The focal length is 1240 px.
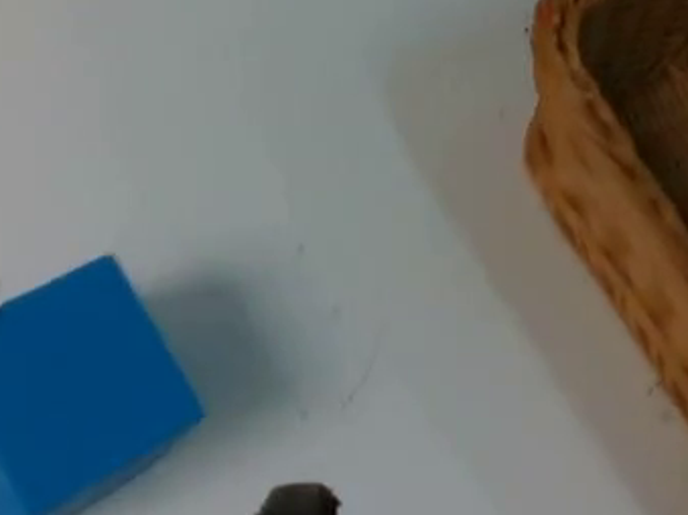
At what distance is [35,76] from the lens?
1.313 feet

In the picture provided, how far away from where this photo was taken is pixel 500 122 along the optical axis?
1.547 ft

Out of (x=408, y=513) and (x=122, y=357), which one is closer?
(x=122, y=357)

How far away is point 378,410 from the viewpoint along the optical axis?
1.316ft

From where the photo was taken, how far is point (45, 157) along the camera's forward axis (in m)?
0.39

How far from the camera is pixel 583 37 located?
17.24 inches

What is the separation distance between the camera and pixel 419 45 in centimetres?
47.1

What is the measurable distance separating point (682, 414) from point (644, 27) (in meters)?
0.15

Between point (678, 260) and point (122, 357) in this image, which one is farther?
point (678, 260)

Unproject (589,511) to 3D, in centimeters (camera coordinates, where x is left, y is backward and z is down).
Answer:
(-8.2, -41.7, 8.5)

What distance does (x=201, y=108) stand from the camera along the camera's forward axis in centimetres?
42.0

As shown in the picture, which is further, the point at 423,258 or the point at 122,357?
the point at 423,258

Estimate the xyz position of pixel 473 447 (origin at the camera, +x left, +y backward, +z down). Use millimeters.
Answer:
(-43, -410, 62)

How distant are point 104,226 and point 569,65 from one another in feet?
0.52

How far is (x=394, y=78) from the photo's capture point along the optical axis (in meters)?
0.46

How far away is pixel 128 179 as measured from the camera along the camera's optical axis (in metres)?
0.40

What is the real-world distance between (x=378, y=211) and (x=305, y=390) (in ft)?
0.24

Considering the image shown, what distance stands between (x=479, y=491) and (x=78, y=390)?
15.0cm

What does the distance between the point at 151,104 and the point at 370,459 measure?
0.14 m

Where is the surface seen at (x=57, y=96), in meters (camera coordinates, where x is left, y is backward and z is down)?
(0.091, -0.401, -0.052)

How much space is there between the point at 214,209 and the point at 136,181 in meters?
0.03
